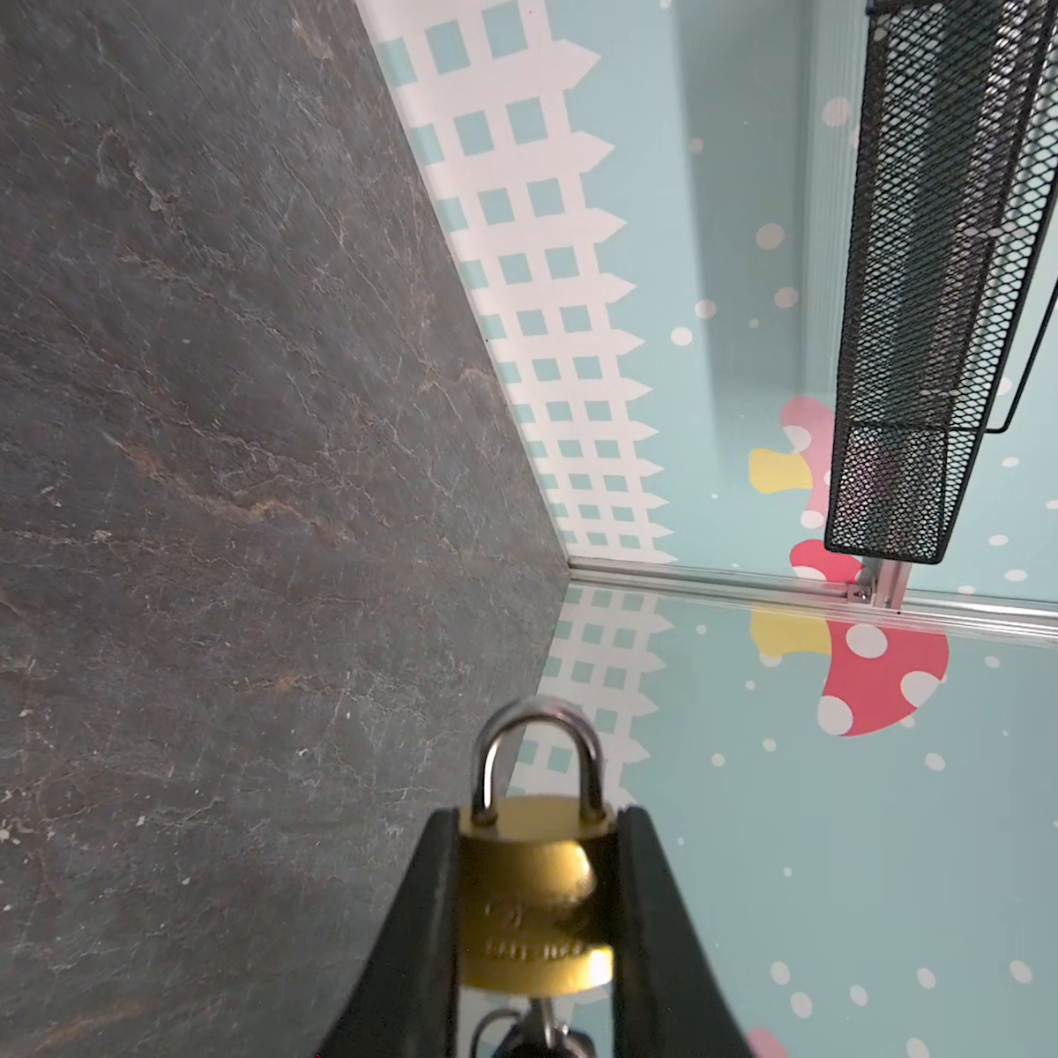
To fit around the brass padlock at pixel column 538, row 846, the fingers should spread 0.022m.
The range from the camera to the brass padlock at pixel column 538, row 846 is 0.082m.
